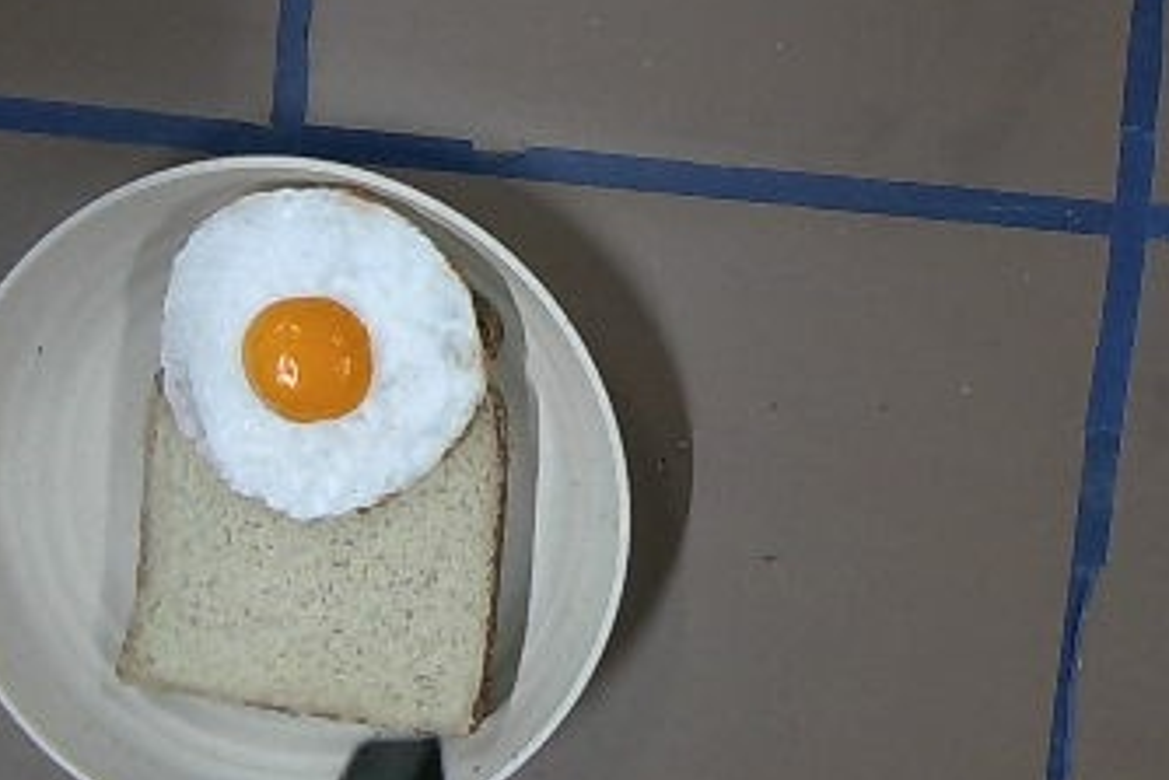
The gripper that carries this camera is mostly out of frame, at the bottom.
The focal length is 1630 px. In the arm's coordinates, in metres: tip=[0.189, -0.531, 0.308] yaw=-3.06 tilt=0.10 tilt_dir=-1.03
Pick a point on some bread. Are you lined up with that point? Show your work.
Bread: at (351, 617)
Going straight down, the gripper lands at: (909, 359)
Offset right in the picture ≈ -0.160 m
Offset up in the picture ≈ -0.069 m
Picture right, in the arm's axes = (cos(yaw), sin(yaw)) = (cos(-3.06), sin(-3.06)) = (-0.997, -0.082)
Picture up, in the arm's axes = (-sin(yaw), cos(yaw)) = (0.082, -0.997)
Move = offset right · picture right + offset up · picture up = -0.160 · (-0.997, -0.082) + (-0.069) · (0.082, -0.997) = (0.154, 0.082) m
Goal = tip + move = (0.189, -0.531) + (0.154, 0.082) = (0.343, -0.449) m
Distance to move = √(0.154² + 0.082²) = 0.174 m
Lined up (within 0.02 m)? 0.174 ≥ 0.02, so no
